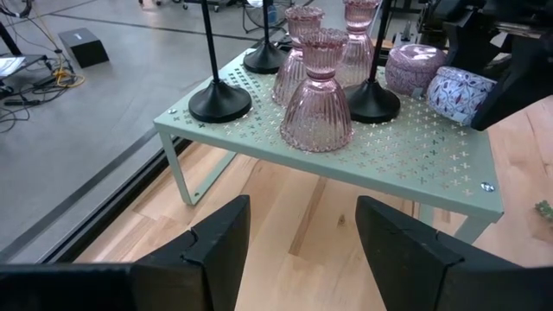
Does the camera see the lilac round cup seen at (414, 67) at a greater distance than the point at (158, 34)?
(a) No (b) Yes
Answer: (a) No
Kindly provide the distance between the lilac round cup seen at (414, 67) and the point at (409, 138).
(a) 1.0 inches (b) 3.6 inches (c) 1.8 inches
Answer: (b) 3.6 inches
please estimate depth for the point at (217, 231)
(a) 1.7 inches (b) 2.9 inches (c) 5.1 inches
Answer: (b) 2.9 inches
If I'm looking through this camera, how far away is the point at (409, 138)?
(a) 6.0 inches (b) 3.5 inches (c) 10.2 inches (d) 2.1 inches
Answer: (c) 10.2 inches
